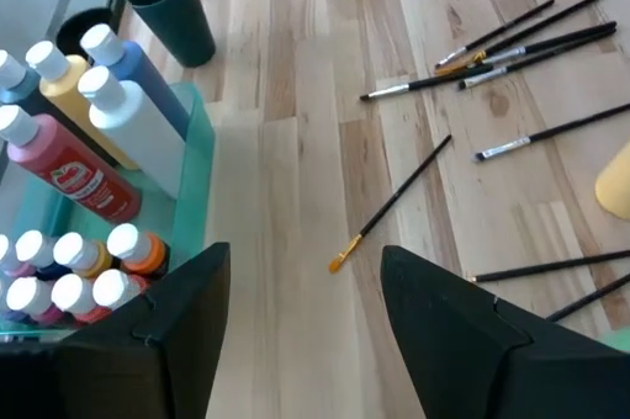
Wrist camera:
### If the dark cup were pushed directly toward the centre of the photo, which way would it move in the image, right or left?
right

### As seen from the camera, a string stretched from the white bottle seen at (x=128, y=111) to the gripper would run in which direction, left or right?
right

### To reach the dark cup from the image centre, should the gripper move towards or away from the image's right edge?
away from

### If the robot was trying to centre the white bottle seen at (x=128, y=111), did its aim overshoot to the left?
no

